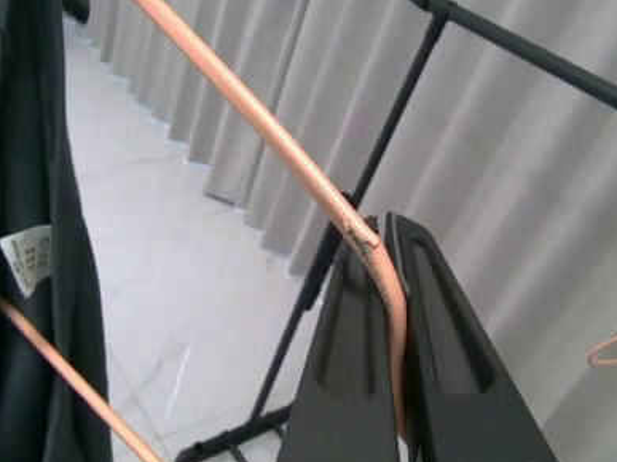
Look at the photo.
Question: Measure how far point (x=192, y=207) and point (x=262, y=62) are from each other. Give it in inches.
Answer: Around 25.1 in

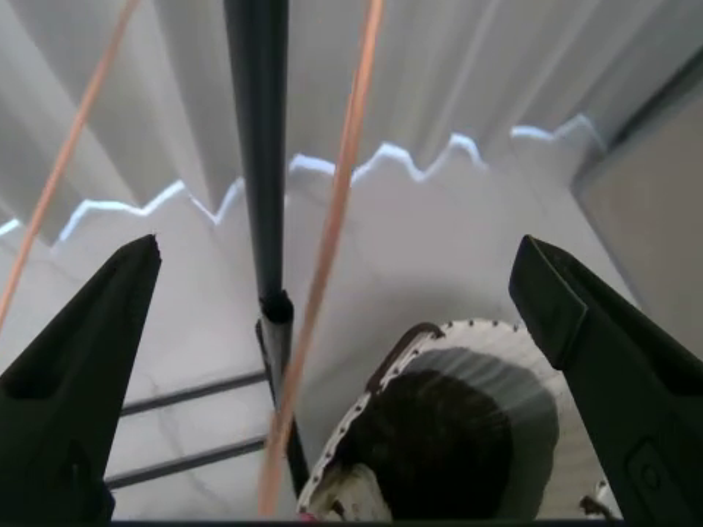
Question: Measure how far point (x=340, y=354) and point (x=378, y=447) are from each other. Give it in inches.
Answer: Around 8.8 in

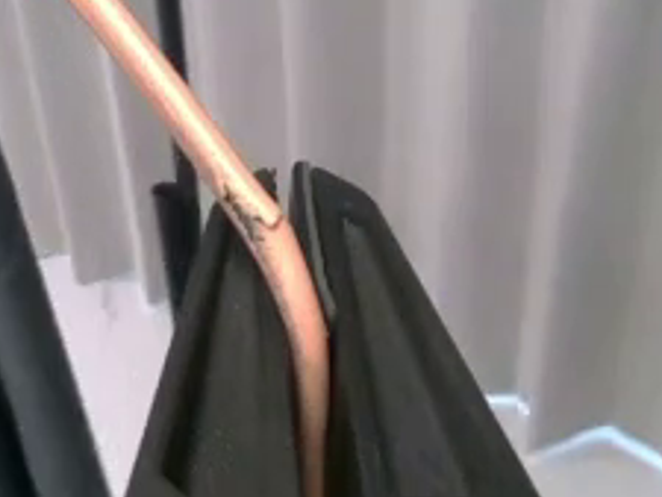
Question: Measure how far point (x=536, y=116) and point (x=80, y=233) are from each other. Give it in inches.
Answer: Around 38.2 in

